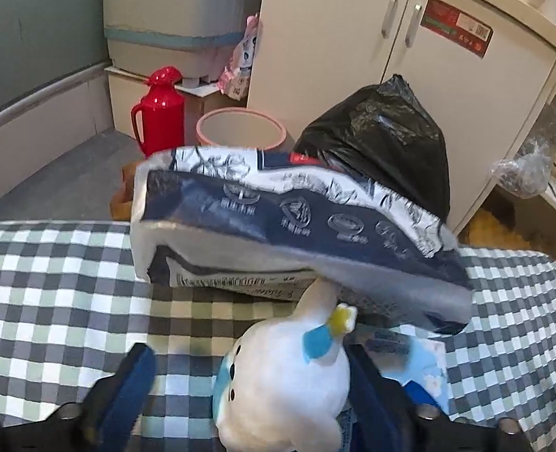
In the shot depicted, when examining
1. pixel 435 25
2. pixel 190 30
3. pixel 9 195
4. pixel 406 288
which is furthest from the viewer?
pixel 9 195

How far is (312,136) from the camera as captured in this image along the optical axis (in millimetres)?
691

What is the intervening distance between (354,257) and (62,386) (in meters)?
0.129

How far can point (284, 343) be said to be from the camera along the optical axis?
0.083 m

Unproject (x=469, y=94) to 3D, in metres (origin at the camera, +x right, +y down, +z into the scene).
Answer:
(0.422, -0.299, 0.557)

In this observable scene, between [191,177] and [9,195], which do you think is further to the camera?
[9,195]

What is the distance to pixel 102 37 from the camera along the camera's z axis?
86.0cm

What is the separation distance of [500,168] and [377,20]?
0.422 meters

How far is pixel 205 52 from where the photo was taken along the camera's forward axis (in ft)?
2.543

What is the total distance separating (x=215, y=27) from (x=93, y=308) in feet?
2.746

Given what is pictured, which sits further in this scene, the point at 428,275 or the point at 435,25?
the point at 435,25

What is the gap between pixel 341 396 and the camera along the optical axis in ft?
0.260

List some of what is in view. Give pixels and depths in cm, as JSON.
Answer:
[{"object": "checked bench", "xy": [2, 284], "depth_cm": 11.8}, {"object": "plush toy", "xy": [285, 397], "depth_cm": 7.4}]

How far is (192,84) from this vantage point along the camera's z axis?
83.8 centimetres

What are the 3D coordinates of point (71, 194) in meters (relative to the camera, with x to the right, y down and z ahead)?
(-0.660, -0.123, 0.861)

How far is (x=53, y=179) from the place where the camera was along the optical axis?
893 mm

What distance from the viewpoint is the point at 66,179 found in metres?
0.903

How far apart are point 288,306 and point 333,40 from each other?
70.6 cm
